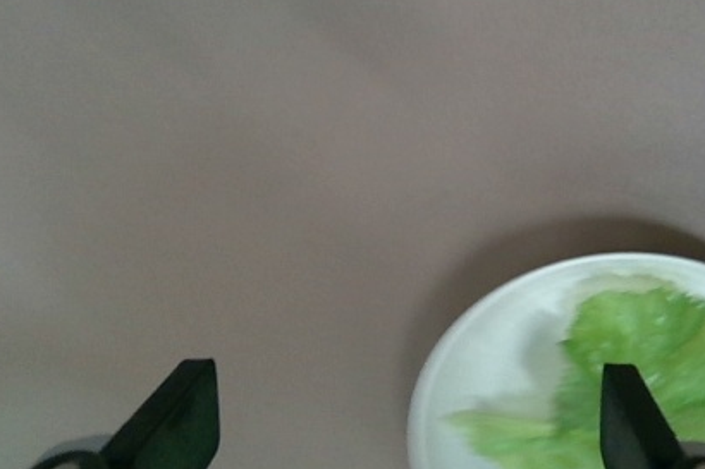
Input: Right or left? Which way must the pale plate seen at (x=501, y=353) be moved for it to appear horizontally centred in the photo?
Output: left
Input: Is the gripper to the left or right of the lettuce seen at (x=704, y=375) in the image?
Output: left
